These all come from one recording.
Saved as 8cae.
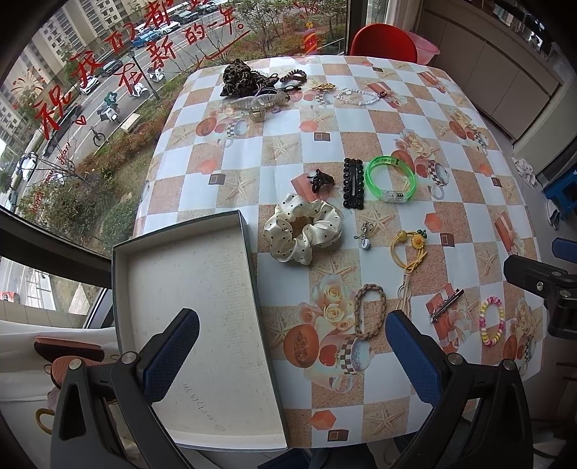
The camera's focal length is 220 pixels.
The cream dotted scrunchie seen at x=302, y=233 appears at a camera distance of 0.265 m.
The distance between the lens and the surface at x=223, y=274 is 0.269 m.
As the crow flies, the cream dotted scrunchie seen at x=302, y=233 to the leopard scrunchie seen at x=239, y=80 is 0.352 m.
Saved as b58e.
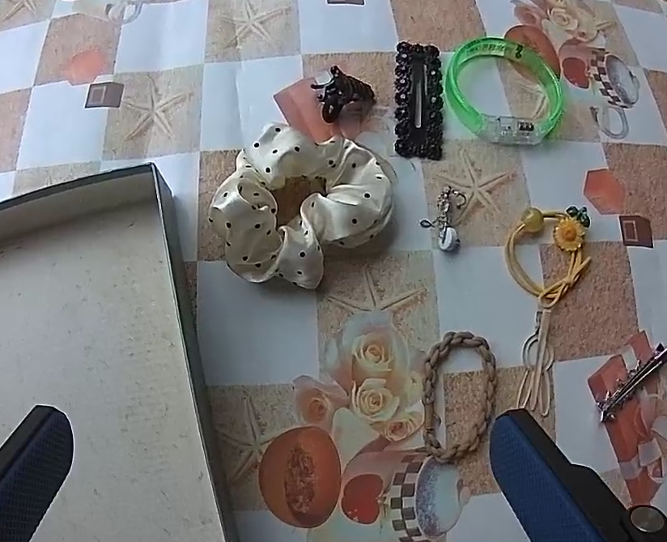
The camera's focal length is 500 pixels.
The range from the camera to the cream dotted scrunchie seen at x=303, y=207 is 0.255 m.
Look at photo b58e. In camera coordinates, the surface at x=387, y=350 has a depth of 0.256 m.
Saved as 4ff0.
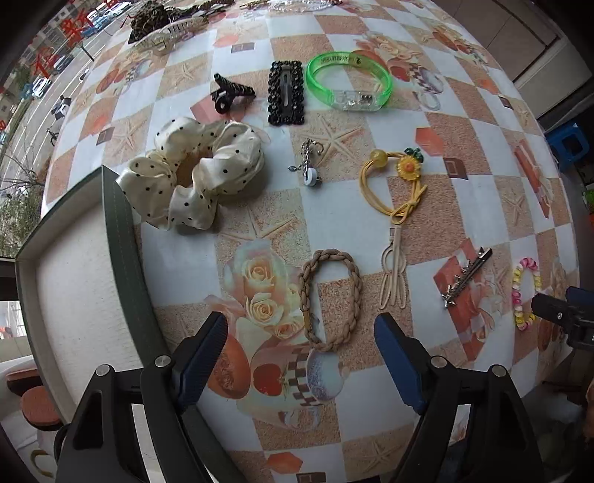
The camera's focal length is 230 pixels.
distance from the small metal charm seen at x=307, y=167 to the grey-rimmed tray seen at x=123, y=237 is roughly 0.141 m
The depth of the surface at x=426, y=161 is 0.157 m.
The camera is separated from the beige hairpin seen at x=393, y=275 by 0.149 m.
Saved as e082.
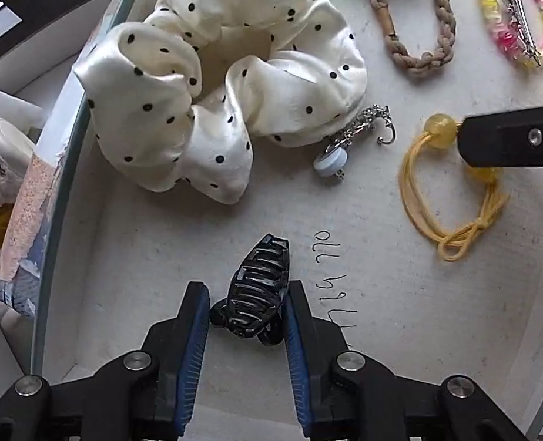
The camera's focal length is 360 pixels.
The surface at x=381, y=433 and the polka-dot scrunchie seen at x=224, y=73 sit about 0.110 m from each other.
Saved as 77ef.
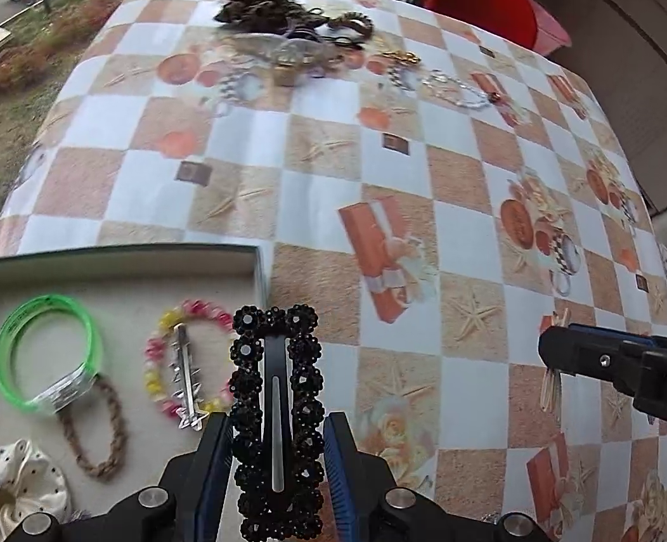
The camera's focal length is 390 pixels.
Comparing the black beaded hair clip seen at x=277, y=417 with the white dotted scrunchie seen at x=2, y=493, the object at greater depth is the white dotted scrunchie.
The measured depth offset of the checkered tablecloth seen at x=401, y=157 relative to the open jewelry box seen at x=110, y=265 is 0.122 m.
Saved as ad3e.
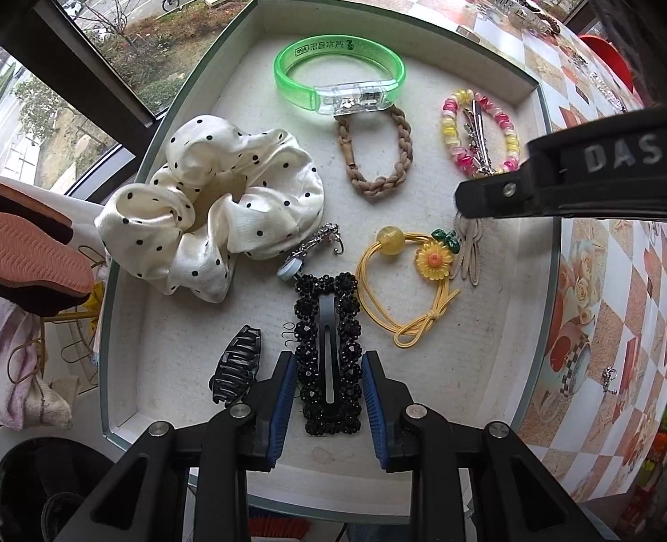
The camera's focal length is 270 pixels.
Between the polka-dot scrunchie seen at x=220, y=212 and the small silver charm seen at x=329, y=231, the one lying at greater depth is the small silver charm.
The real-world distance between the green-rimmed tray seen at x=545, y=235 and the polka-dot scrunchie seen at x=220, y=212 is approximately 0.167 m.
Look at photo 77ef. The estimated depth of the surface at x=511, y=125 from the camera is 0.416 m.
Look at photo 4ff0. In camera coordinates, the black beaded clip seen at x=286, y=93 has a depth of 0.154 m.
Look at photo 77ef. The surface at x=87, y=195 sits 0.248 m from the camera.
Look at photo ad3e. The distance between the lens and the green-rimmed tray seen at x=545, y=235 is 0.121 m.
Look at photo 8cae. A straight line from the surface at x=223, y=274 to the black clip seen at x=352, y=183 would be 0.210 m long.
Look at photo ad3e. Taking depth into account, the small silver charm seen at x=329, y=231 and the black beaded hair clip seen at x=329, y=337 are 0.048 m apart.
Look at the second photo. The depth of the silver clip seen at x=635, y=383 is 0.246 m.
